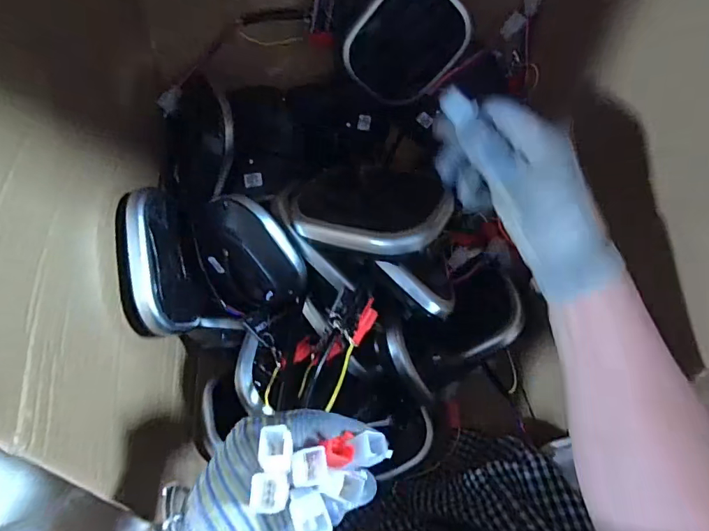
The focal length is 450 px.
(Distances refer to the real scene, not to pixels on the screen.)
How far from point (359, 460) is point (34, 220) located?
25.1cm

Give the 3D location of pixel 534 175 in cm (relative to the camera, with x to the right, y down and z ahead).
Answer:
(11.3, -5.7, 27.1)

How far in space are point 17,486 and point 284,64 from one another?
467mm

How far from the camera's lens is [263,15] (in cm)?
47.1

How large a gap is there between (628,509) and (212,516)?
244 millimetres

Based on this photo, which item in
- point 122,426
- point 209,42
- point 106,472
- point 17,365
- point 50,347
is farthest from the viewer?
point 209,42

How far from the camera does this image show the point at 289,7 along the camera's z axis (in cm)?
46.9

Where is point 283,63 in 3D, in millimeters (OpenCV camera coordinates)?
(-80, -233, 502)

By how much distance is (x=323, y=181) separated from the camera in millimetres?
568

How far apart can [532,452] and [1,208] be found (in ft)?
1.492

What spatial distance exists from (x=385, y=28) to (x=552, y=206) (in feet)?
1.033

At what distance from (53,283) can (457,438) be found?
1.482ft

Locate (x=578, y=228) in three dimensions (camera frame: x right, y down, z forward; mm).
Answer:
(138, -23, 267)

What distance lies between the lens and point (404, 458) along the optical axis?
1.749 feet

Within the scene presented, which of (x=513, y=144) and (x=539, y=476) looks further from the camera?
(x=539, y=476)

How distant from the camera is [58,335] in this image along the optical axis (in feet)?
0.988

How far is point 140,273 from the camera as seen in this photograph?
0.399 m

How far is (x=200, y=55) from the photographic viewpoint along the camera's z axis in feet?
1.604

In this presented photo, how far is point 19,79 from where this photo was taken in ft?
1.037

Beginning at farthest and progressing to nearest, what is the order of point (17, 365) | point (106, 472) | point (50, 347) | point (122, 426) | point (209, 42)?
point (209, 42)
point (122, 426)
point (106, 472)
point (50, 347)
point (17, 365)

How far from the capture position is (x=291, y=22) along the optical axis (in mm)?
479

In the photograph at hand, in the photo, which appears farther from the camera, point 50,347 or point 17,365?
point 50,347

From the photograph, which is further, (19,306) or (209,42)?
(209,42)
